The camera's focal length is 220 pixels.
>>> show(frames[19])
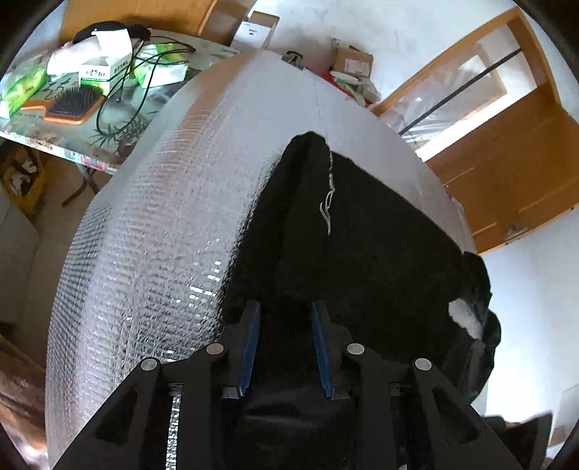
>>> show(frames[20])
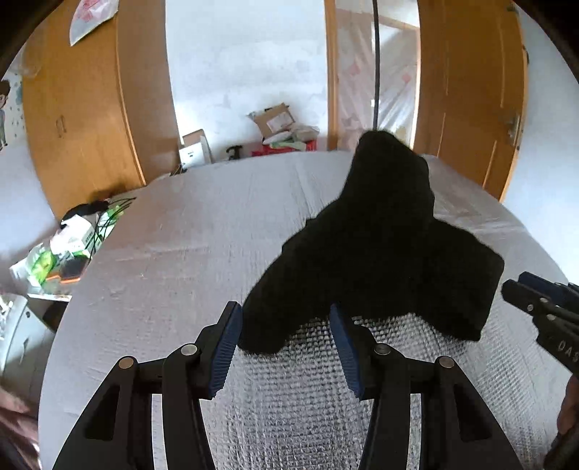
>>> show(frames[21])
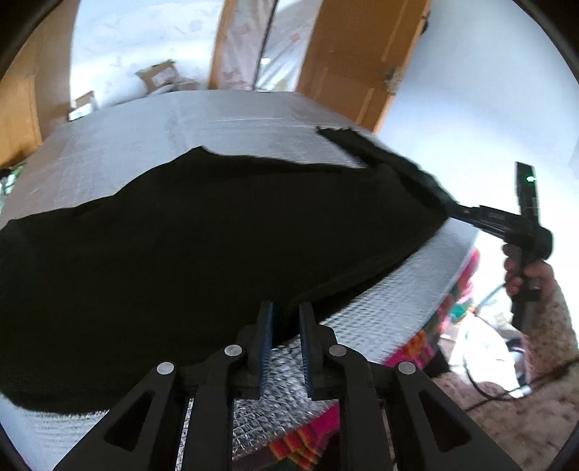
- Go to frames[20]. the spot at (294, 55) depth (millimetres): 958
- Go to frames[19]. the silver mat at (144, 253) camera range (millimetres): 112
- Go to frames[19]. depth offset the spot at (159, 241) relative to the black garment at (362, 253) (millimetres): -86
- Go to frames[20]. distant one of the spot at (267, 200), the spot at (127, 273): spot at (267, 200)
